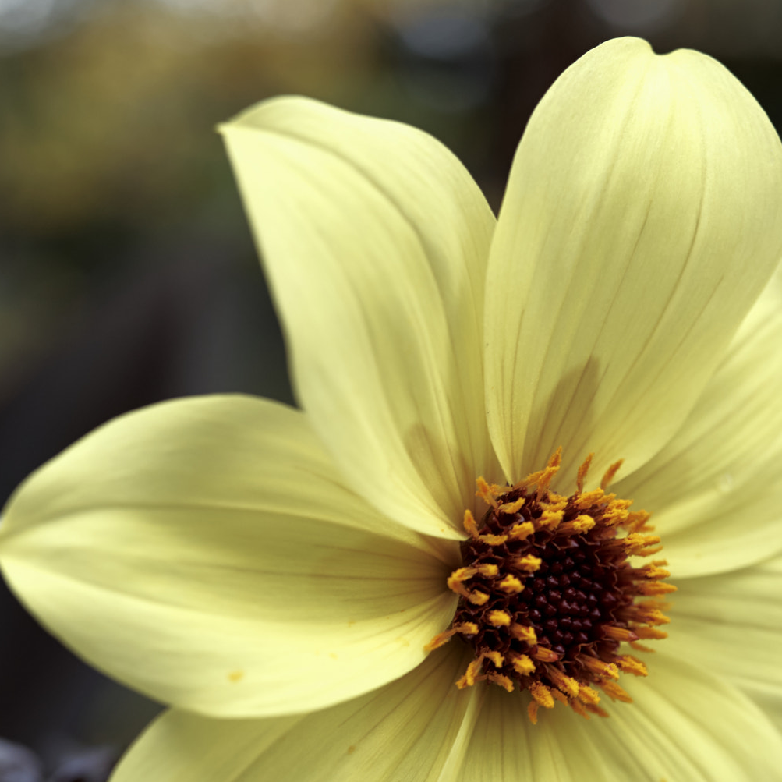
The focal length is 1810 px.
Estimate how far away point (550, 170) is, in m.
0.16
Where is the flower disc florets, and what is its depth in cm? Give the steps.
Pixel: (557, 591)
Edges: (547, 709), (560, 454)
Span in pixels = sqrt((560 - 547)^2 + (709 - 454)^2) = 255 px
Actual span ≈ 2.5 cm
Distance = focal length * actual span / span in pixels = 1810 * 2.5 / 255 = 17.7 cm
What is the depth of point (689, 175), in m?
0.16
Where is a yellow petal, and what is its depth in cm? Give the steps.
Pixel: (220, 562)
Edges: (9, 501), (447, 623)
Span in pixels = sqrt((447 - 9)^2 + (623 - 501)^2) = 455 px
Actual span ≈ 3.8 cm
Distance = focal length * actual span / span in pixels = 1810 * 3.8 / 455 = 15.1 cm
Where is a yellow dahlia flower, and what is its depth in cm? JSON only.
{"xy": [480, 582], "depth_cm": 17.3}
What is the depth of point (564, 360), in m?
0.17
